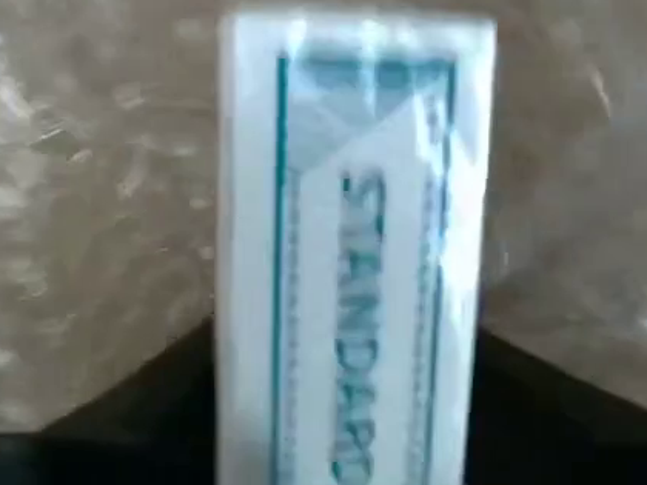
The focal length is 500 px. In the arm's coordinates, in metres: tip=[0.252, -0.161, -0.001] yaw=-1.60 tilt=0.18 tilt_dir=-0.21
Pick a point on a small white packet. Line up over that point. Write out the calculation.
Small white packet: pixel (358, 262)
Going straight down, the gripper lands at: (336, 330)
Offset right in the picture ≈ -0.003 m
Offset up in the picture ≈ 0.025 m
Picture right, in the arm's axes = (cos(yaw), sin(yaw)) = (cos(-1.60), sin(-1.60)) = (-0.029, -1.000)
Picture up, in the arm's axes = (-sin(yaw), cos(yaw)) = (1.000, -0.029)
Move = offset right × picture right + offset up × picture up = -0.003 × (-0.029, -1.000) + 0.025 × (1.000, -0.029) = (0.025, 0.002) m
Target = tip + move = (0.252, -0.161) + (0.025, 0.002) = (0.277, -0.159) m
Distance to move = √(0.025² + 0.002²) = 0.025 m
Lined up already (within 0.02 m)? 0.025 ≥ 0.02, so no
